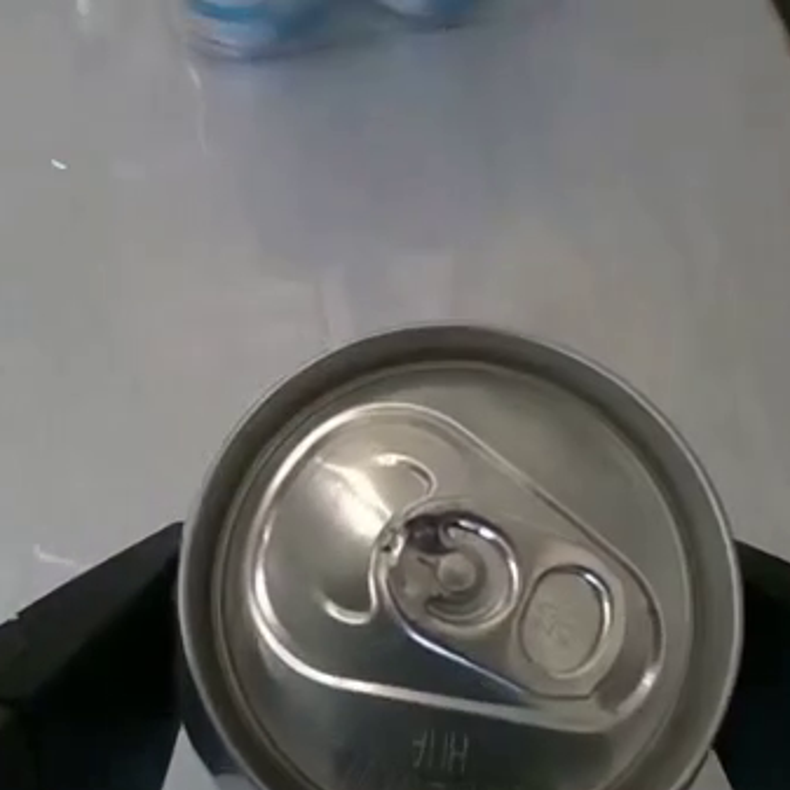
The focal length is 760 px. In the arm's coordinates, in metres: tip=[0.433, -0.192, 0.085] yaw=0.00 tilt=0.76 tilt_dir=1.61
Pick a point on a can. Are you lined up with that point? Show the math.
Can: pixel (460, 575)
Where the gripper would land, going straight down: (445, 561)
Offset right in the image ≈ 0.000 m
Offset up in the image ≈ -0.008 m
Image right, in the arm's axes = (cos(yaw), sin(yaw)) = (cos(0.00), sin(0.00)) = (1.000, 0.000)
Image up, in the arm's axes = (-sin(yaw), cos(yaw)) = (0.000, 1.000)
Move = offset right × image right + offset up × image up = 0.000 × (1.000, 0.000) + (-0.008) × (0.000, 1.000) = (0.000, -0.008) m
Target = tip + move = (0.433, -0.192) + (0.000, -0.008) = (0.433, -0.200) m
Length of the move = √(0.000² + (-0.008)²) = 0.008 m
Lined up (within 0.02 m)? 0.008 < 0.02, so yes
